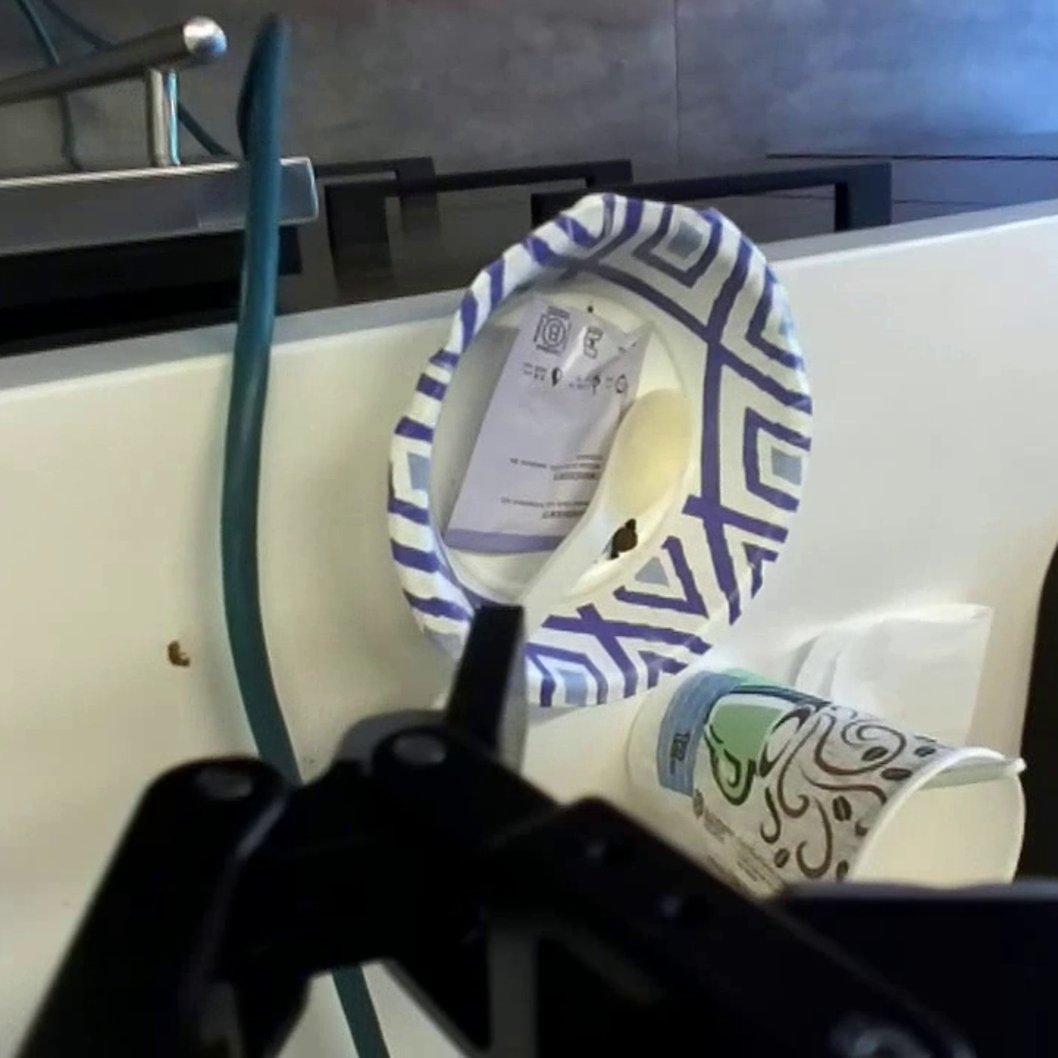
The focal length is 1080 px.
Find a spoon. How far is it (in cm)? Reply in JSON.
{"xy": [642, 468], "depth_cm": 34.1}
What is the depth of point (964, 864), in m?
0.338
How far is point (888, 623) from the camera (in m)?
0.452
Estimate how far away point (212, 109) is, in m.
1.010
